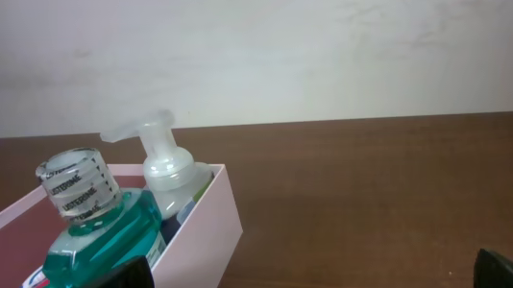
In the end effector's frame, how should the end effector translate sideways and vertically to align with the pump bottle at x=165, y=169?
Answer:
11.2 cm to the left / 4.3 cm down.
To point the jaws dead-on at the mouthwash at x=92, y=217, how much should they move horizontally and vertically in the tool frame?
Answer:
12.0 cm to the left / 3.4 cm down.
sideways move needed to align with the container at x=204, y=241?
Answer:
8.7 cm to the left.
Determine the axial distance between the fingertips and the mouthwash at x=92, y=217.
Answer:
Approx. 7.5 cm.
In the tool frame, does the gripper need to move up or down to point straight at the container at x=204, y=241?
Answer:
Down.
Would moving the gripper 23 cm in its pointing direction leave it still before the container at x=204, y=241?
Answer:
No.
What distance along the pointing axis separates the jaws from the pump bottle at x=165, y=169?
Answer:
Approx. 15.6 cm.
